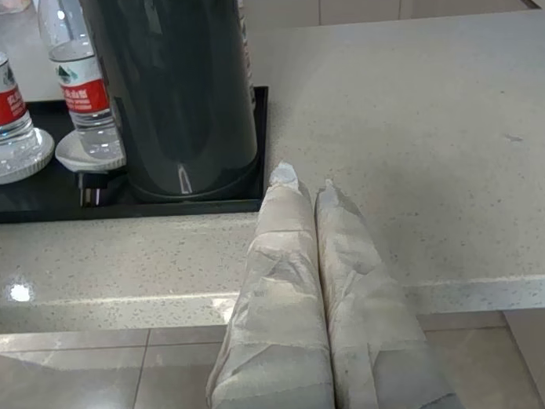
What's the 3D distance point 258,169 to point 12,388?
(a) 119 cm (b) 67 cm
Answer: (a) 119 cm
How far from the camera would you say point 52,360 is?
(a) 138 cm (b) 20 cm (c) 38 cm (d) 72 cm
Answer: (a) 138 cm
Find the distance between point 528,384 and point 52,360.
(a) 60 cm (b) 28 cm (c) 269 cm (d) 127 cm
Answer: (d) 127 cm
What's the camera depth reading for point 114,193?
(a) 52 cm (b) 15 cm (c) 8 cm (d) 28 cm
Answer: (a) 52 cm
Out of point 258,169 and point 463,344, which one is the farther away?
(a) point 463,344 (b) point 258,169
Answer: (a) point 463,344
camera to point 528,384 distance pls
(a) 79 cm (b) 125 cm
Answer: (b) 125 cm
Point 194,269 or point 12,388, which one's closer?
(a) point 12,388 (b) point 194,269
Answer: (b) point 194,269
